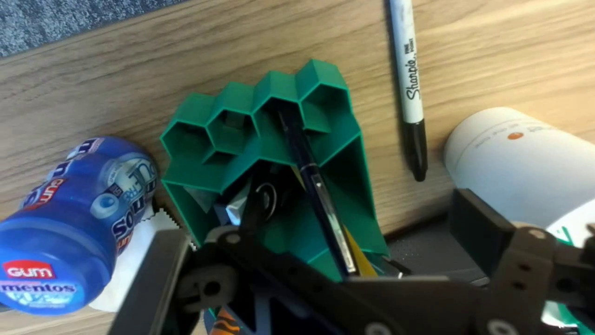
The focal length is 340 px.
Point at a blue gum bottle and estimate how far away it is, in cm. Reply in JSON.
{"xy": [74, 223], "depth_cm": 15.4}
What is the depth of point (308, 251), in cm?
17.8
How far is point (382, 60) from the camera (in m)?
0.203
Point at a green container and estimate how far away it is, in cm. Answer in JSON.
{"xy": [274, 90], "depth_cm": 17.4}
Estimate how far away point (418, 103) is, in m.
0.208
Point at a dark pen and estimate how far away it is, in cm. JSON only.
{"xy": [311, 166], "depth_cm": 16.0}
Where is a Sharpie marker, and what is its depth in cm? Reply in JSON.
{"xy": [409, 74], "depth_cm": 20.0}
